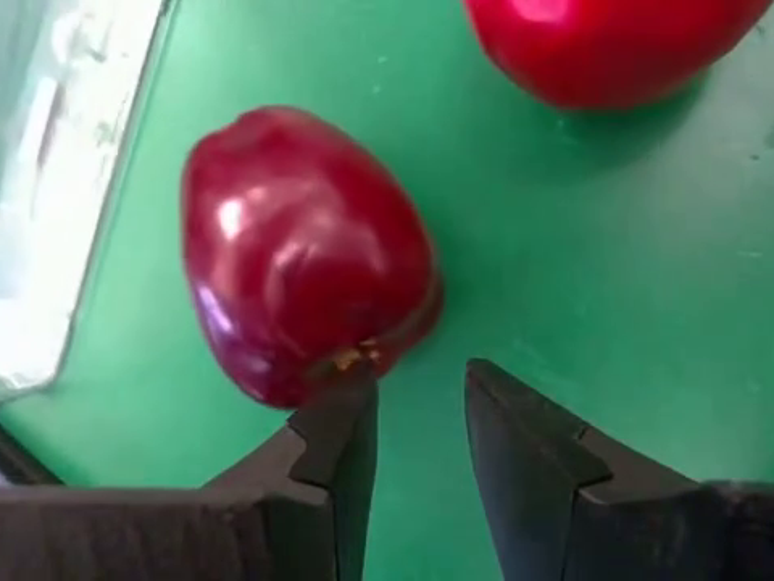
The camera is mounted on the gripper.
(1) Tell me the distance from the viewpoint to the dark apple at (303, 250). Use centimeters.
Solution: 12.1 centimetres.
(2) Planning a pinch grasp on the dark apple at (303, 250): how wide is it (centimeters)?
Solution: 6.0 centimetres.
